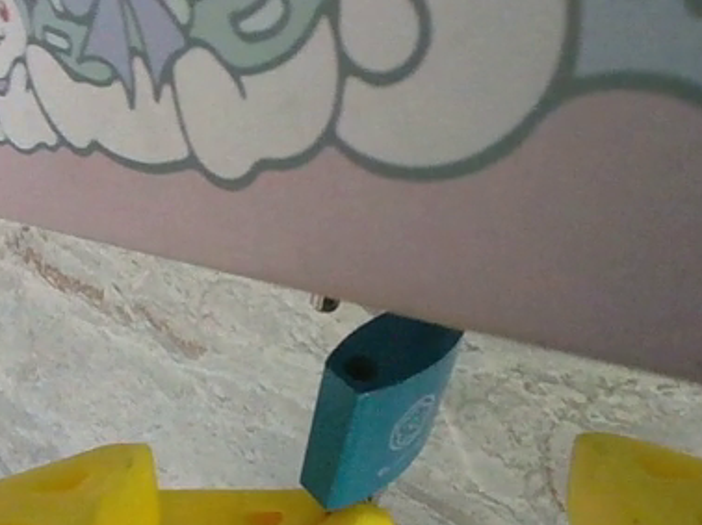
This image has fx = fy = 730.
Question: What's the left-right, up-down, front-back correction to get the jaws on the cartoon tin at 502,32, in m?
Answer: 0.008 m to the right, 0.062 m up and 0.022 m back to get there.

